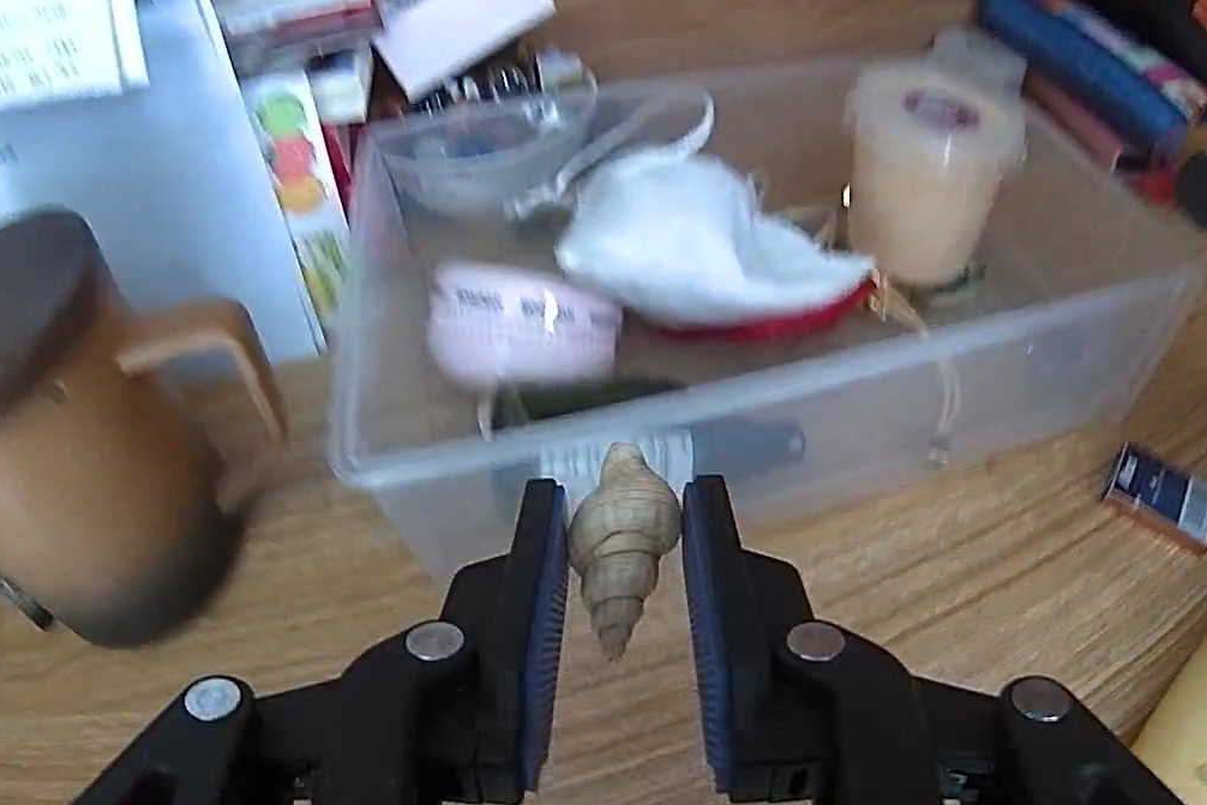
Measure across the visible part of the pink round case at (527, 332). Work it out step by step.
True span ≈ 5.8 cm
Edges: (427, 324), (618, 340)
Span in pixels = √((618 - 427)² + (340 - 324)²) = 192 px
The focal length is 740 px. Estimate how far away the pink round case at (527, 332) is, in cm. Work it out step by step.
Depth = focal length × true span / span in pixels = 740 × 5.8 / 192 = 22.4 cm
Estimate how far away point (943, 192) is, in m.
0.231
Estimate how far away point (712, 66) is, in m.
0.407
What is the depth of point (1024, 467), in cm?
22.8
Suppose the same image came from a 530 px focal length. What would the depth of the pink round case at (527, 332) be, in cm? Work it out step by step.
Depth = focal length × true span / span in pixels = 530 × 5.8 / 192 = 16.0 cm
